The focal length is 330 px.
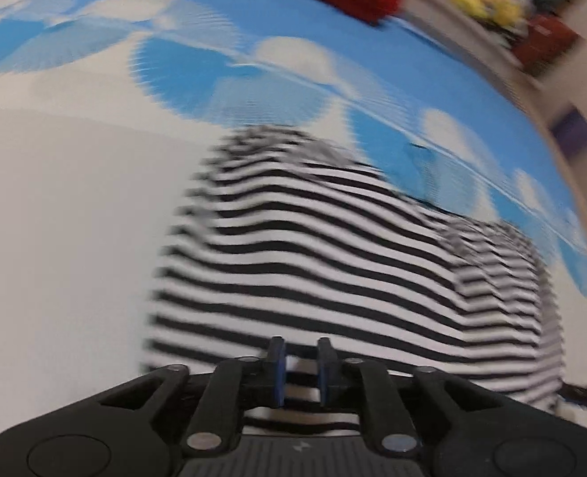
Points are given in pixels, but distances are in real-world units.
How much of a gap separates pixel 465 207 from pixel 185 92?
1.403 ft

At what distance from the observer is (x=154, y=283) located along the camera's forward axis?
23.2 cm

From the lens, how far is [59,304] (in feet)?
0.63

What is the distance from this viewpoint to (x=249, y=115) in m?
0.36

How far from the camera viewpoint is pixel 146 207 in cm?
25.9

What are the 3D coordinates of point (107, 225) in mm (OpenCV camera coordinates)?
(-150, -13, 238)

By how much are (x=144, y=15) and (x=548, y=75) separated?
67.78 inches

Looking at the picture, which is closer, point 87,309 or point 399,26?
point 87,309

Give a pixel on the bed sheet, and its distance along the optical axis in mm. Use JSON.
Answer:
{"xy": [46, 235], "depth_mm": 211}

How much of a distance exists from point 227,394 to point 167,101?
0.34 metres

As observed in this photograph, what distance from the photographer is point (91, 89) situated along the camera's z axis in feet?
0.97

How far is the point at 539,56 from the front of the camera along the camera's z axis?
41.89 inches

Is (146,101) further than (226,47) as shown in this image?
No

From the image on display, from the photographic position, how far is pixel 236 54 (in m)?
0.42

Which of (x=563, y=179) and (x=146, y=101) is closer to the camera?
(x=146, y=101)

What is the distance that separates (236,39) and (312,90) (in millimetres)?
152

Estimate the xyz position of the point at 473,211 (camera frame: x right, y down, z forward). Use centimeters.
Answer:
(28.3, -4.7, 47.1)

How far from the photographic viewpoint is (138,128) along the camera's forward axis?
0.968ft
